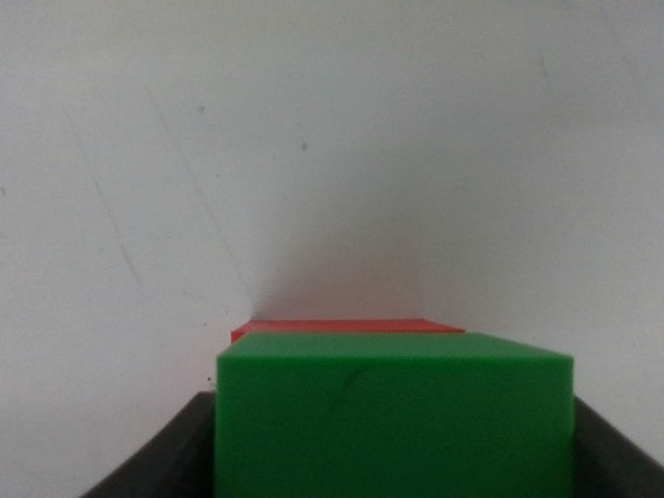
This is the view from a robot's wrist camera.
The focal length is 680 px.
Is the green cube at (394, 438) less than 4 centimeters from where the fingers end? yes
